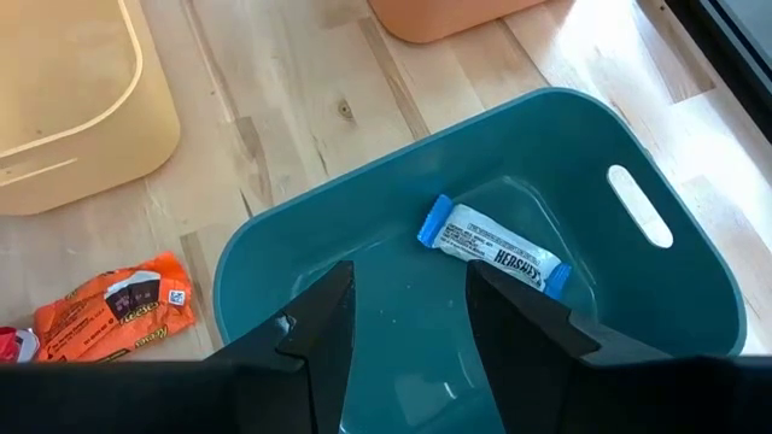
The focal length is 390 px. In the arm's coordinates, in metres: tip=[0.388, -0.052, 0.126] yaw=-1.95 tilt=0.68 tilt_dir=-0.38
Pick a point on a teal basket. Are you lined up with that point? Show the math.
Teal basket: at (519, 163)
Where the gripper would land, going straight down: (401, 314)
Gap right in the image ≈ 0.072 m
Gap up in the image ≈ 0.090 m
Image right, in the arm's axes = (cos(yaw), sin(yaw)) = (cos(-1.95), sin(-1.95)) = (-0.370, -0.929)
Image up, in the arm's axes = (-sin(yaw), cos(yaw)) = (0.929, -0.370)
Move = gap right * image right + gap up * image up = 0.072 * (-0.370, -0.929) + 0.090 * (0.929, -0.370) = (0.057, -0.100) m
Target = tip + move = (0.388, -0.052) + (0.057, -0.100) = (0.445, -0.152) m
Distance to move = sqrt(0.057^2 + (-0.100)^2) = 0.115 m
Lined up (within 0.02 m)? 0.115 >= 0.02, so no
